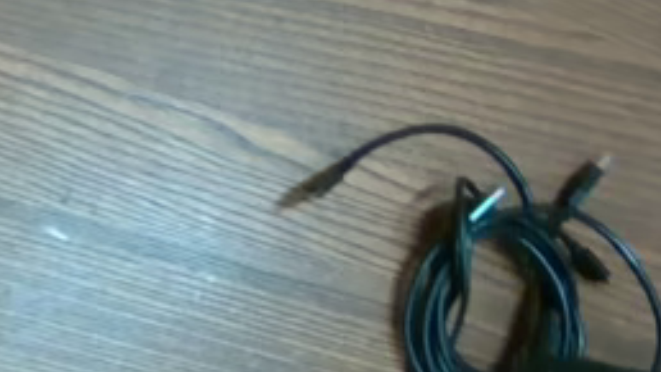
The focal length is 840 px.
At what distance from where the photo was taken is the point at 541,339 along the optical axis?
469mm

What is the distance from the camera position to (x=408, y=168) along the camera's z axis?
47.2 centimetres

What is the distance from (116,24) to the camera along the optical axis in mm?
411

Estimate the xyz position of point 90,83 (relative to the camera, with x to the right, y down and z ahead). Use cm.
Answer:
(-11.8, -5.1, 40.1)

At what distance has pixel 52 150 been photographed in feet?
1.27

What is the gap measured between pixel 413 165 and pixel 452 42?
7.7 centimetres

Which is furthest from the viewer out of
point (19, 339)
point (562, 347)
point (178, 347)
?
point (562, 347)

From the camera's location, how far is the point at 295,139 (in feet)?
1.46

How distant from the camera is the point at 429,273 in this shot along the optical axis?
17.76 inches

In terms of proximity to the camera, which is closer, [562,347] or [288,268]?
[288,268]

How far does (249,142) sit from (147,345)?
0.12 metres

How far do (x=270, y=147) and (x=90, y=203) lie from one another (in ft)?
0.33

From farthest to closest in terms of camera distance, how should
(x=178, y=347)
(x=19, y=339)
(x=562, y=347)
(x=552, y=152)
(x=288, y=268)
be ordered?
(x=552, y=152) > (x=562, y=347) > (x=288, y=268) > (x=178, y=347) > (x=19, y=339)

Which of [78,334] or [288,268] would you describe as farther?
[288,268]

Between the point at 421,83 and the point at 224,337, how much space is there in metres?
0.18

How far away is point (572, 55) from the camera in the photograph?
0.53m

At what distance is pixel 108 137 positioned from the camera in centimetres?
40.0

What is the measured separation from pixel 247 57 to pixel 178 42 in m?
0.04

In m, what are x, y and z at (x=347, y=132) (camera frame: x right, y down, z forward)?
(0.007, -0.028, 0.459)

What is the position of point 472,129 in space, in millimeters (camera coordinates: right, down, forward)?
(77, -31, 495)

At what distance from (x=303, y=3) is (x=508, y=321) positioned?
209mm

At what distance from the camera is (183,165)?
41.5cm
